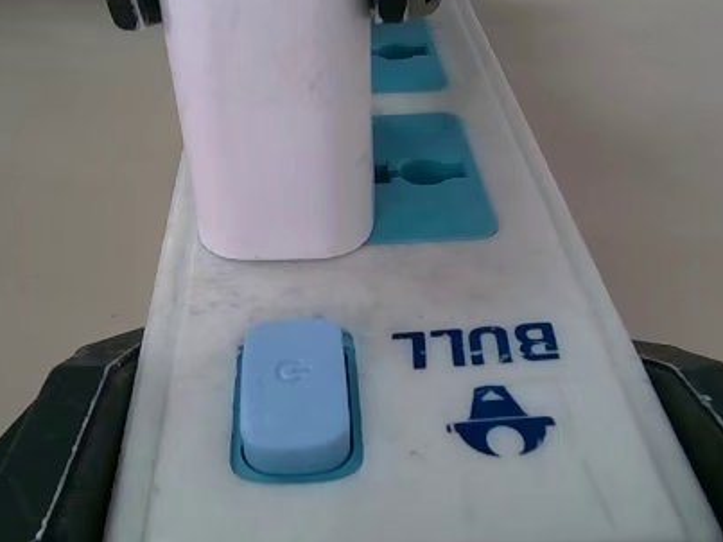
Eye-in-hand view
Prompt: Say the depth of the long white plastic power strip @ x=469, y=305. Reply in plain English.
Response: From where the picture was taken, the long white plastic power strip @ x=469, y=305 is about 8.6 cm away.

Prompt: How much distance separates the camera from the pale blue switch @ x=286, y=397? Reply in plain English.
Response: The pale blue switch @ x=286, y=397 has a depth from the camera of 7.0 cm.

Prompt: depth of the small white plastic cube charger @ x=261, y=56
Reply in plain English.
Response: From the lens, the small white plastic cube charger @ x=261, y=56 is about 7.5 cm away.

Prompt: How far is the spot at x=280, y=253 away from the pale blue switch @ x=286, y=397? Reply in plain English.
Response: The actual distance between the spot at x=280, y=253 and the pale blue switch @ x=286, y=397 is close to 2.5 cm.

Prompt: The spot at x=280, y=253 — depth? Reply in plain English.
Response: As far as I can tell, the spot at x=280, y=253 is 9.0 cm from the camera.

Prompt: Is the spot at x=585, y=356 less than 5 cm from the camera? (yes/no)
Response: no

